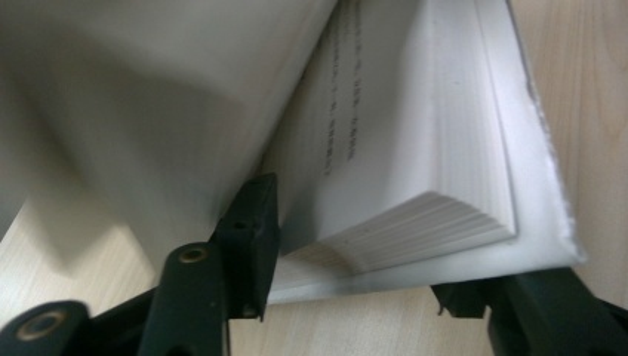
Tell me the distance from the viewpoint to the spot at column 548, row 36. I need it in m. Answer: 0.190
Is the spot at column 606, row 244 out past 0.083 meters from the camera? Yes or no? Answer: yes
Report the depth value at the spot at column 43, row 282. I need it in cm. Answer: 30.0
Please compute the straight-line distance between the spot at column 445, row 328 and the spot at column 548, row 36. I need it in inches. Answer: 7.0
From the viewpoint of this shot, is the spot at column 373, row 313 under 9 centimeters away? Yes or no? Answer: no
